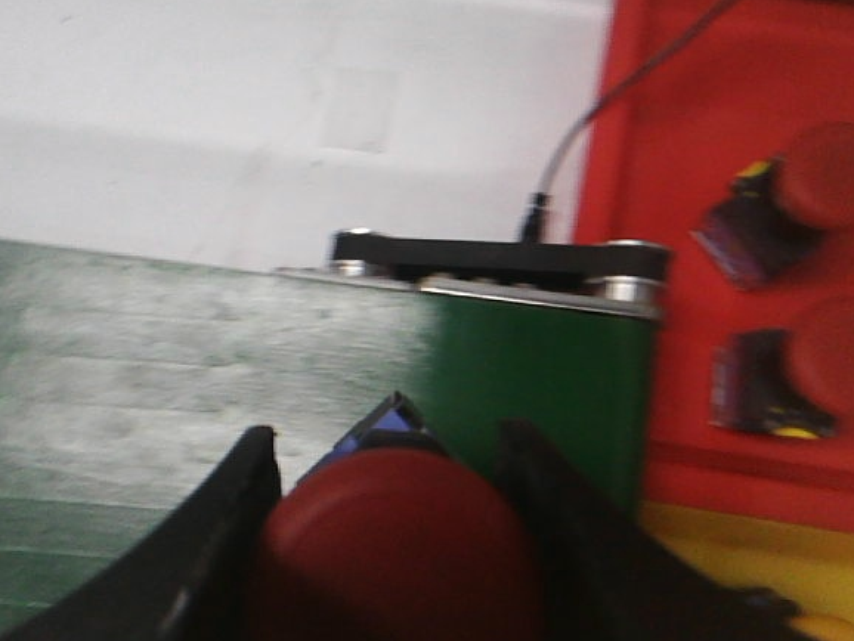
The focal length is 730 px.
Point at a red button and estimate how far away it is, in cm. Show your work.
Location: (825, 343)
Opposite edges: (823, 302), (823, 408)
Size in pixels = 408 - 302 = 106 px
Physical size ≈ 3.2 cm
Distance = focal length * physical size / size in pixels = 730 * 3.2 / 106 = 22.0 cm
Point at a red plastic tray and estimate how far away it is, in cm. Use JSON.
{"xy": [776, 70], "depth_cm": 33.3}
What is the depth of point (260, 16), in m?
0.351
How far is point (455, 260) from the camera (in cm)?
25.6
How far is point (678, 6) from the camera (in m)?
0.344
